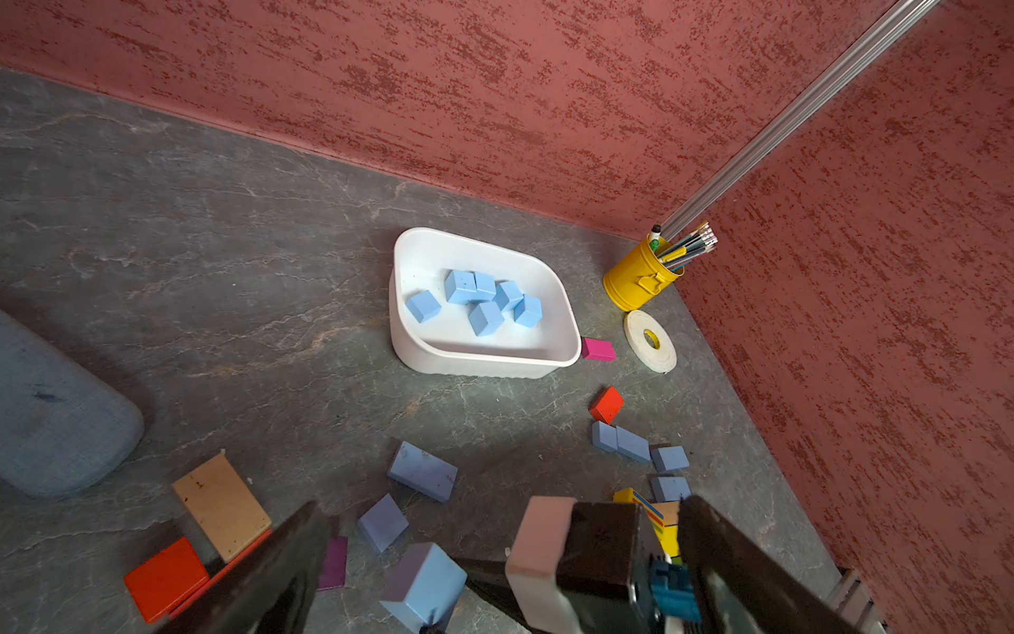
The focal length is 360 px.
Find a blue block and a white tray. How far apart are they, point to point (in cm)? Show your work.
Blue block: pixel (417, 469), depth ≈ 32.8 cm
White tray: pixel (519, 342), depth ≈ 49.9 cm
Offset in the image plane ≈ 14.1 cm
Depth offset = 49.9 - 32.8 = 17.1 cm
Total distance = √(offset in the image plane² + depth offset²) = √(14.1² + 17.1²) = 22.2 cm
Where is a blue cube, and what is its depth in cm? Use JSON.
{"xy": [459, 285], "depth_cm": 45.4}
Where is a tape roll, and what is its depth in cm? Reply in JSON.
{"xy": [653, 346], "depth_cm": 67.5}
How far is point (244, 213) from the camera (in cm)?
38.8
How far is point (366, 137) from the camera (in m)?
0.51
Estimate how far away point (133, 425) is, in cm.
23.4
